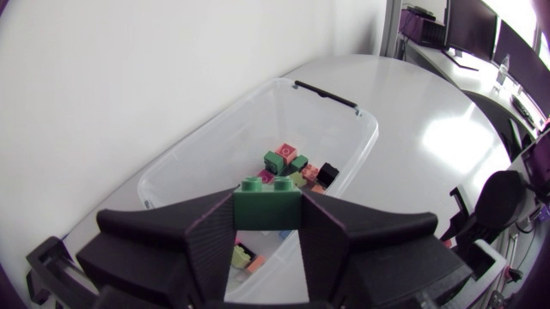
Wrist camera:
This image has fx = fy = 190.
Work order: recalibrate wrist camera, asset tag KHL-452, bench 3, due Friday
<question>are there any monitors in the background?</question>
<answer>Yes, at the upper right.</answer>
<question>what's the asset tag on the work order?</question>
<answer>KHL-452</answer>
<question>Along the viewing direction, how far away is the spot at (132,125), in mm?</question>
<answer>391 millimeters</answer>
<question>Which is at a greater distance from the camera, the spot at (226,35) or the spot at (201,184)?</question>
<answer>the spot at (226,35)</answer>
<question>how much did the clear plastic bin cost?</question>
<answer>The photo can't show what the bin cost.</answer>
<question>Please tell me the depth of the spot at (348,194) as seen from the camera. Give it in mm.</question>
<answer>345 millimeters</answer>
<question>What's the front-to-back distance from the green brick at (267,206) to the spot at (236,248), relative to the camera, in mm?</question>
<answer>165 millimeters</answer>
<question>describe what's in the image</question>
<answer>A gripper holds a green toy brick above a clear plastic bin of colourful bricks on a white table, with monitors on a desk in the background.</answer>
